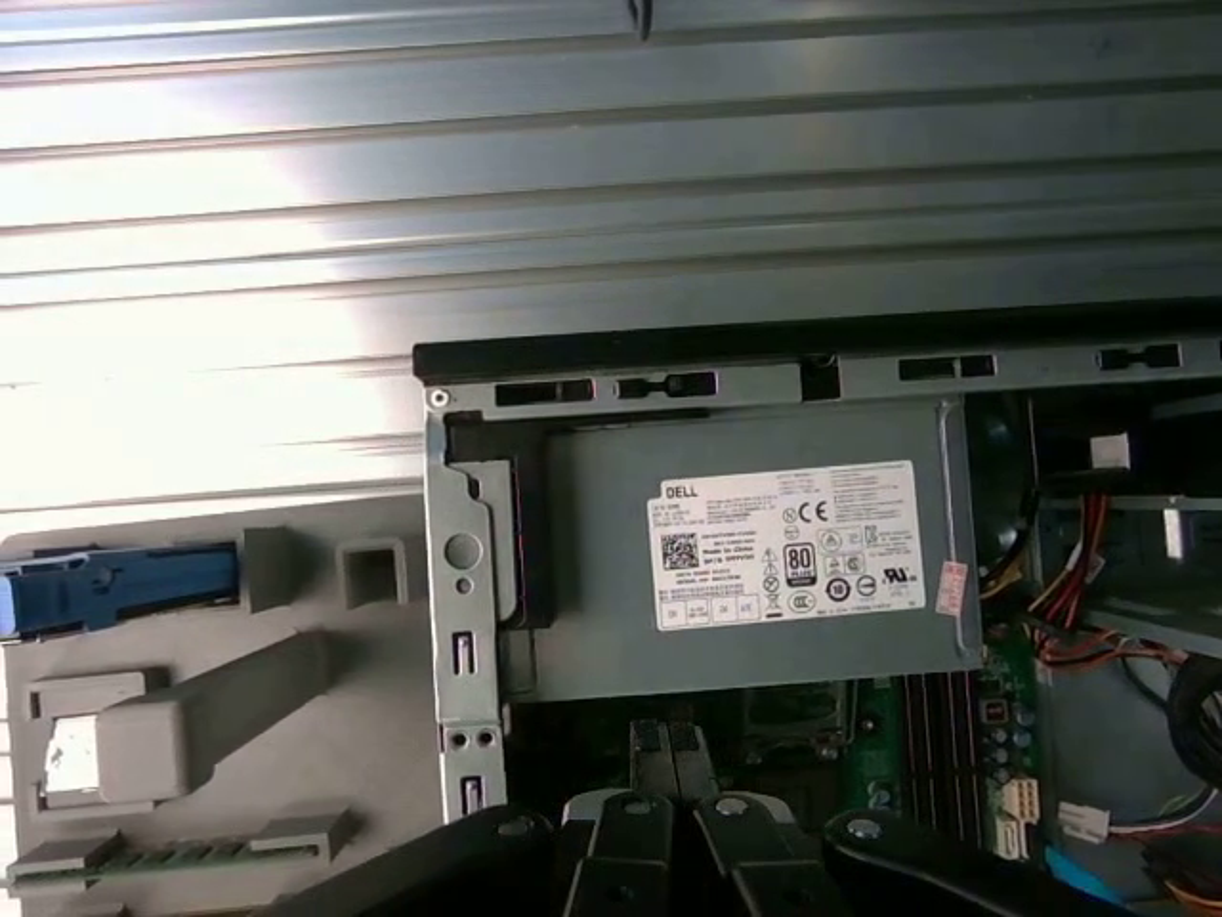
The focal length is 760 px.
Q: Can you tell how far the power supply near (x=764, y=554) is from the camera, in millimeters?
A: The camera is 216 mm from the power supply near (x=764, y=554).
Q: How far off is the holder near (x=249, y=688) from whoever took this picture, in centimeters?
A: That's 28.3 cm.
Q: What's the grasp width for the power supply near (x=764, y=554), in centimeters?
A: Maybe 7.8 cm.
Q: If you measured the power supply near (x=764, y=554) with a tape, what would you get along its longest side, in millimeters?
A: Around 121 mm, longest side.
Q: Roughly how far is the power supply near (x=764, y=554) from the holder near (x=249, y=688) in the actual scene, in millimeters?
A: 201 mm or so.
